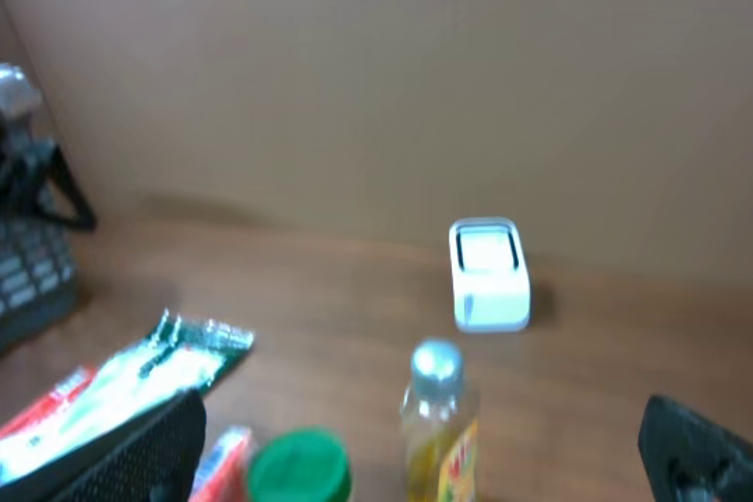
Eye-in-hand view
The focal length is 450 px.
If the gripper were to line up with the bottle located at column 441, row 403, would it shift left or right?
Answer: Right.
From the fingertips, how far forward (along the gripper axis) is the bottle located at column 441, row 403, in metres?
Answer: 0.130 metres.
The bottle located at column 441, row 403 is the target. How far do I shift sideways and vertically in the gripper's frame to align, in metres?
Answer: Right: 0.010 metres / down: 0.119 metres.
